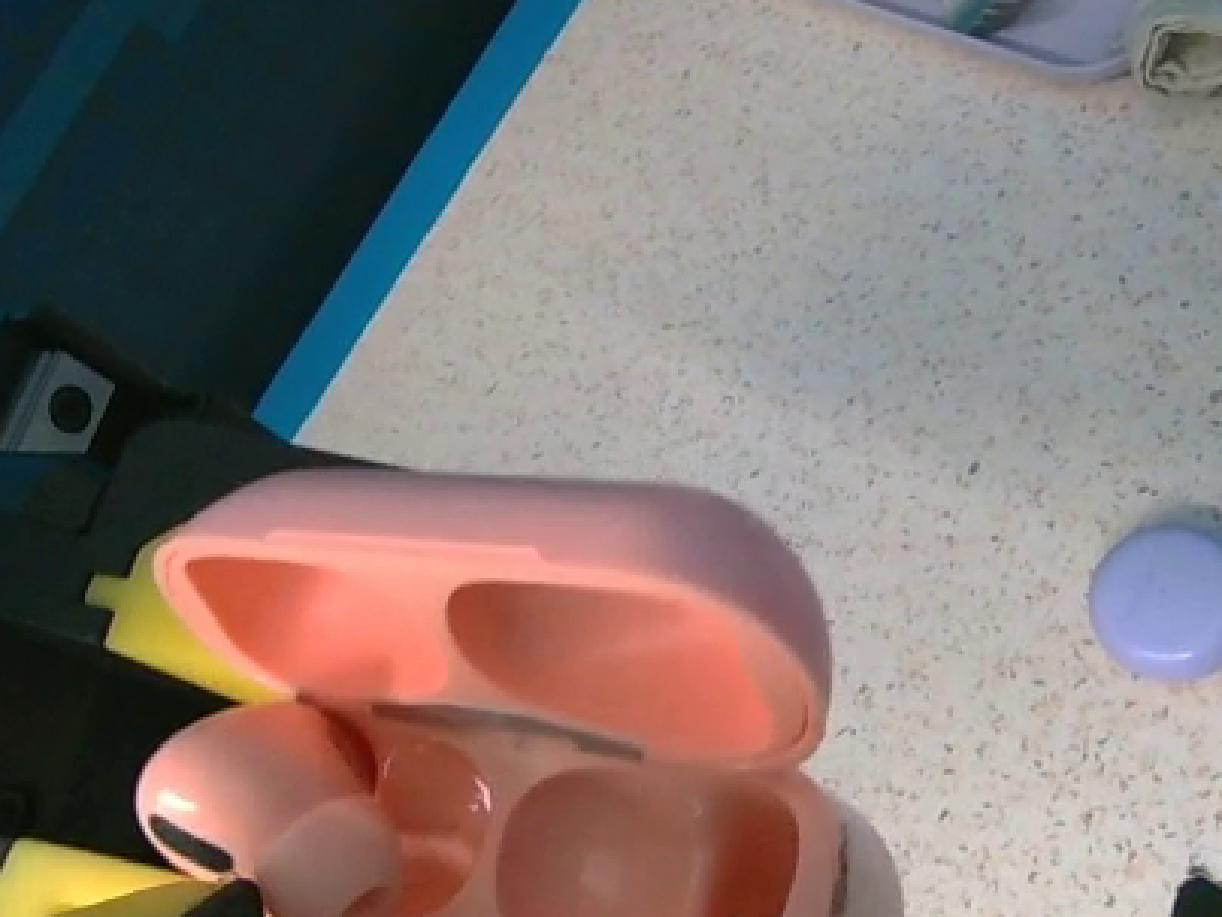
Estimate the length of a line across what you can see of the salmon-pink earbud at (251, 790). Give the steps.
True size ≈ 2.2 cm
Edge pixels: (169, 742), (397, 875)
Apparent size = √((397 − 169)² + (875 − 742)²) = 264 px
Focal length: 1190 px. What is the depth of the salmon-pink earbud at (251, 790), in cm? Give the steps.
Depth = focal length × true size / apparent size = 1190 × 2.2 / 264 = 9.9 cm
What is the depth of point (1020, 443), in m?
0.43
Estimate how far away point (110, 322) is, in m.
0.67
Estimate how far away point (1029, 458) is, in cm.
42.3
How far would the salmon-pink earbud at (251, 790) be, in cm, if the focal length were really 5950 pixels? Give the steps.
Depth = focal length × true size / apparent size = 5950 × 2.2 / 264 = 49.6 cm
